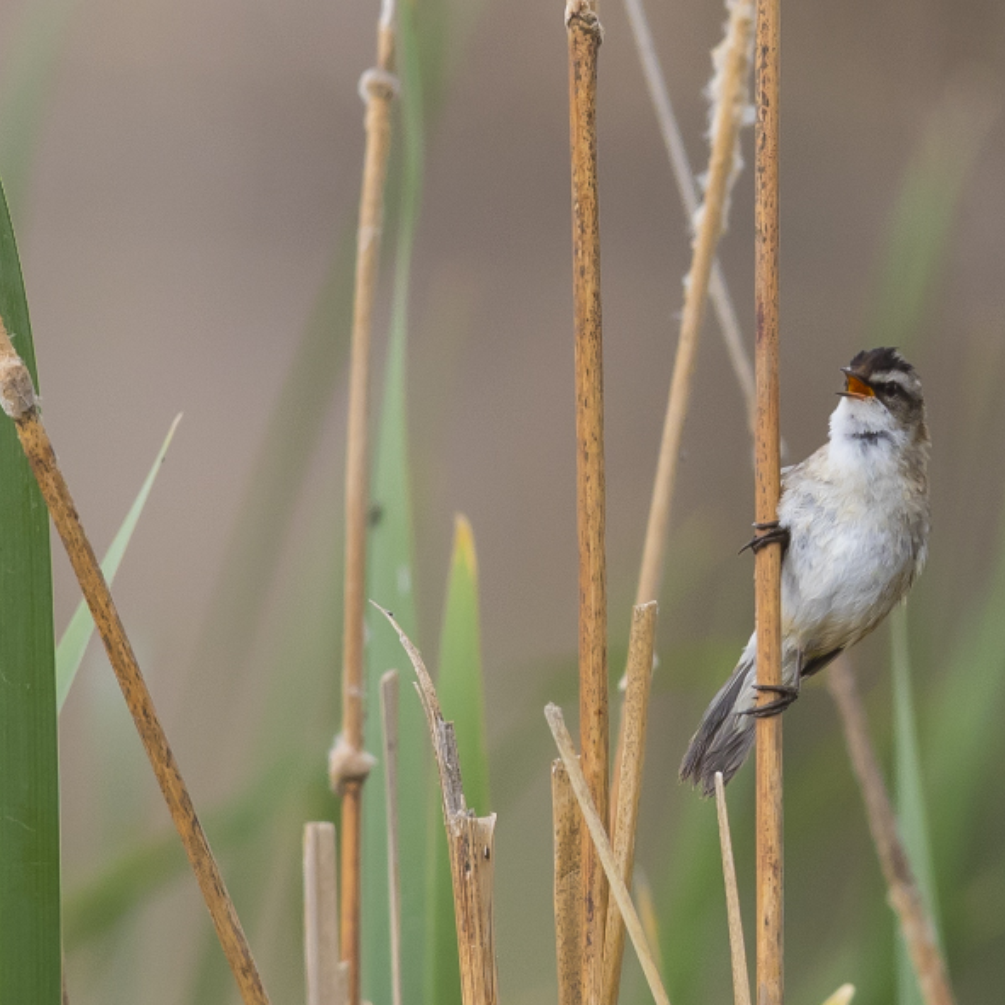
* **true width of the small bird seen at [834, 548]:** 0.04 metres
